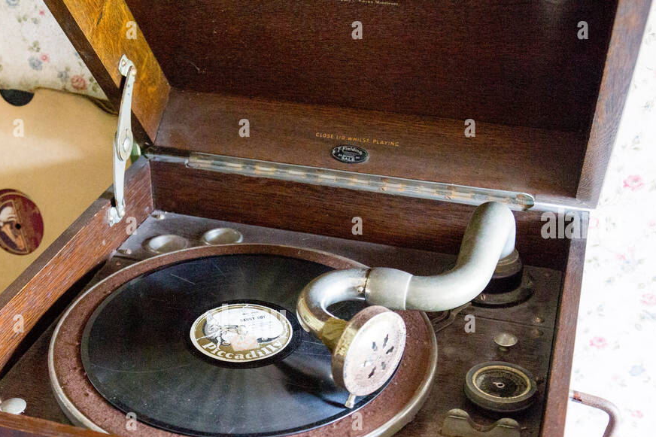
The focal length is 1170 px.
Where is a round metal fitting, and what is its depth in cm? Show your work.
Pixel: (499, 386)
Edge pixels: (466, 381), (536, 391)
Span in the image = sqrt((536 - 466)^2 + (391 - 381)^2) = 71 px
Real span ≈ 5.5 cm
Depth = focal length * real span / span in the image = 1170 * 5.5 / 71 = 90.6 cm
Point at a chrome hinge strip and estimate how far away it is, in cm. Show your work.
Pixel: (358, 179)
Edge pixels: (153, 156), (534, 202)
Span in the image = sqrt((534 - 153)^2 + (202 - 156)^2) = 384 px
Real span ≈ 35.4 cm
Depth = focal length * real span / span in the image = 1170 * 35.4 / 384 = 107.9 cm
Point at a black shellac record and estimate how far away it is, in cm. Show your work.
Pixel: (216, 348)
Edge pixels: (84, 337), (372, 396)
Span in the image = sqrt((372 - 84)^2 + (396 - 337)^2) = 294 px
Real span ≈ 23.6 cm
Depth = focal length * real span / span in the image = 1170 * 23.6 / 294 = 93.9 cm
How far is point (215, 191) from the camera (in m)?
1.153
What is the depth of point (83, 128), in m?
1.234
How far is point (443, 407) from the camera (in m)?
0.916
